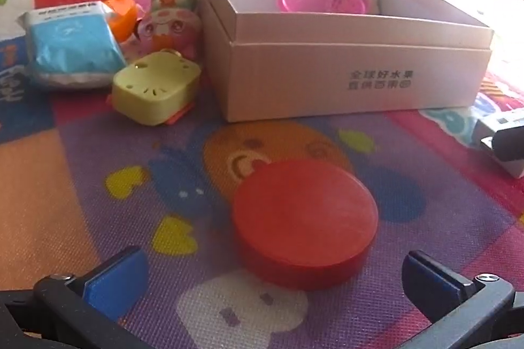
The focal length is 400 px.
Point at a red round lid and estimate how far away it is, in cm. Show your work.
Position in the image: (303, 223)
Edge pixels: (233, 224), (378, 224)
Span in pixels = 378 - 233 = 145 px
Real span ≈ 6.0 cm
Depth = focal length × real span / span in pixels = 400 × 6.0 / 145 = 16.6 cm
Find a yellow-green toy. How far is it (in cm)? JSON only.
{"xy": [156, 86], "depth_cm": 21.6}
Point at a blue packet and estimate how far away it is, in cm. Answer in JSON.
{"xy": [70, 47], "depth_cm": 23.0}
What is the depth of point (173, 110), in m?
0.22
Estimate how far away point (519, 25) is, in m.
1.46
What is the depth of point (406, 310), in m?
0.15
